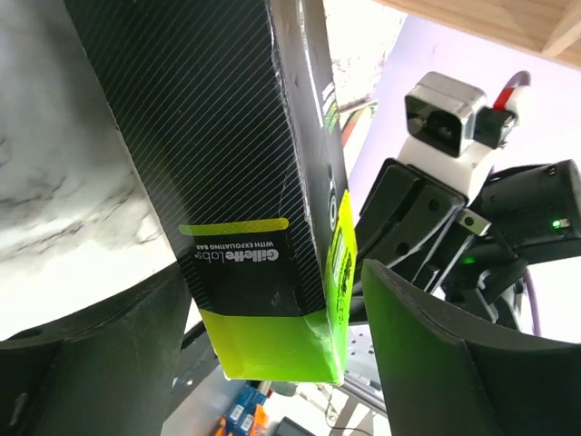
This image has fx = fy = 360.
Is pixel (82,178) or pixel (455,313) the nearer one?
A) pixel (455,313) B) pixel (82,178)
A
Assess if pixel (77,84) is at a larger distance from the camera than pixel (24,46).
A) Yes B) No
A
How far away does pixel (113,396) sit from the point where this was shot?
A) 8.3 centimeters B) 15.0 centimeters
A
Which is farther away in this picture, pixel (146,224) or pixel (49,126)?
A) pixel (146,224) B) pixel (49,126)
A
